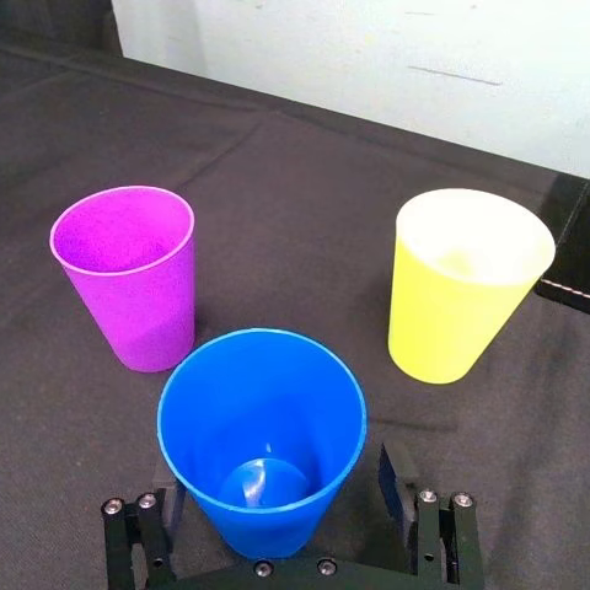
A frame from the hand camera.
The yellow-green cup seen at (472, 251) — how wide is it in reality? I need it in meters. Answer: 0.059 m
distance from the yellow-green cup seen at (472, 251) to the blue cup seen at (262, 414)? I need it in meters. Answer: 0.131 m
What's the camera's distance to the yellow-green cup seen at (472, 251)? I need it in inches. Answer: 9.3 in
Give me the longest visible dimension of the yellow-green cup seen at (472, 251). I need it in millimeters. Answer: 90 mm
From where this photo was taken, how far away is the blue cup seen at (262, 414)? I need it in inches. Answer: 7.9 in
